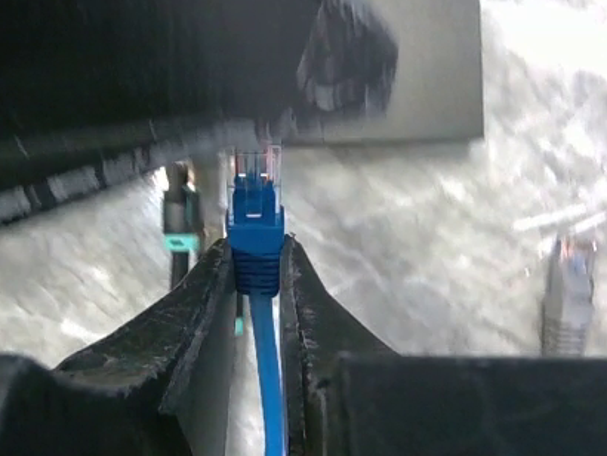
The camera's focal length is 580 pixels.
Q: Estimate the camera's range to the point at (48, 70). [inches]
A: Close to 2.4in.
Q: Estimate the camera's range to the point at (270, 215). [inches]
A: Close to 5.3in.
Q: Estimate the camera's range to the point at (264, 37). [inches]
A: Close to 2.8in.
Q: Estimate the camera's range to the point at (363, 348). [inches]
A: Close to 3.2in.
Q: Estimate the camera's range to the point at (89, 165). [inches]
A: Close to 2.6in.
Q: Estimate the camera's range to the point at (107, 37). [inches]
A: Close to 2.4in.
